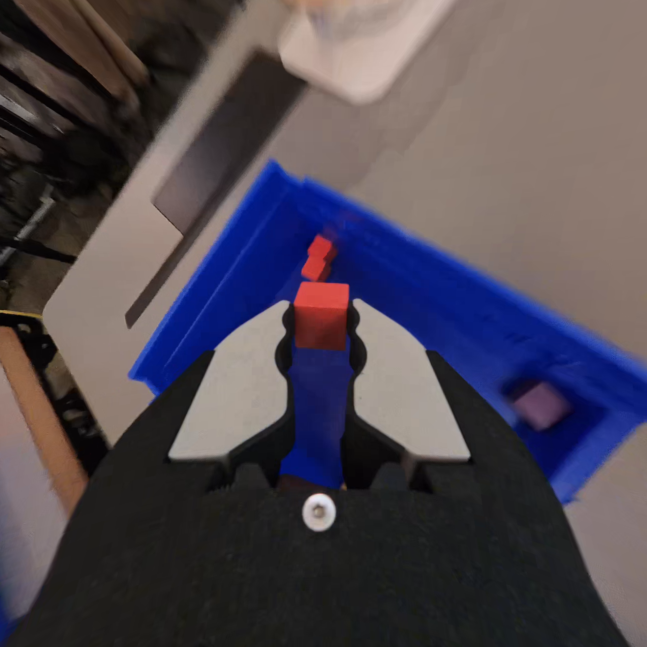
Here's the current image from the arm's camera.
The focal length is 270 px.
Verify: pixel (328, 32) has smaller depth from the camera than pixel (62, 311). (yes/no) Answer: Yes
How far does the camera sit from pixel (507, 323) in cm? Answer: About 16.9 cm
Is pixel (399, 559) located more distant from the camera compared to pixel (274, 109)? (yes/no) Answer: No
